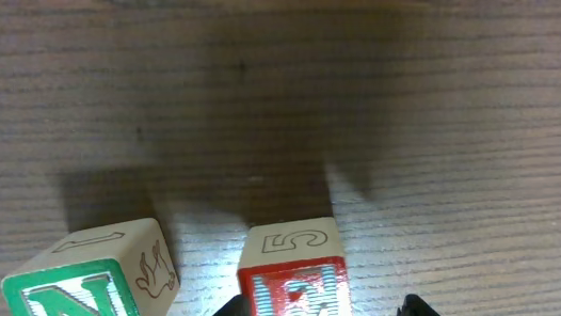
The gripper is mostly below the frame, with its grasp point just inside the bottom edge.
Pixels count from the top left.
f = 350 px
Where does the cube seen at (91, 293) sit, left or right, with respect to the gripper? left
